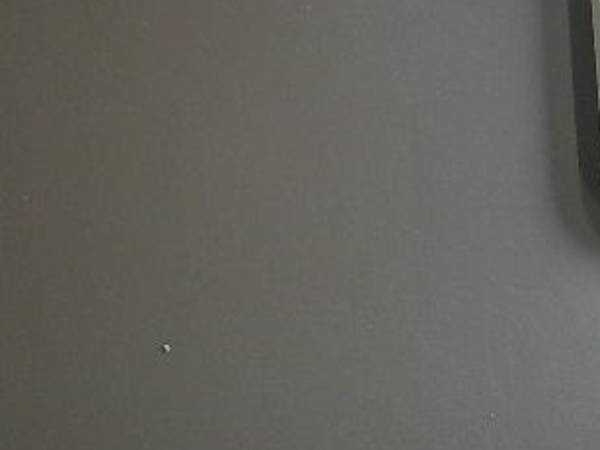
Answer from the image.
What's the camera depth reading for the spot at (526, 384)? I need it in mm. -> 398
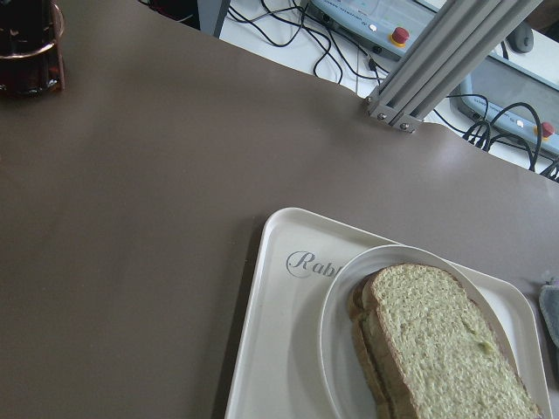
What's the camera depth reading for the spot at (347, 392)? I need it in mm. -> 321
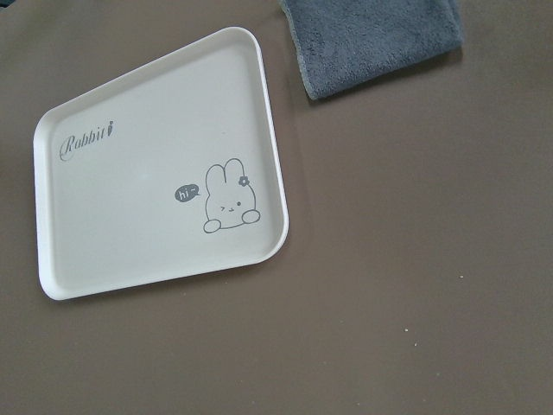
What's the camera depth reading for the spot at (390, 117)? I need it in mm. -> 314
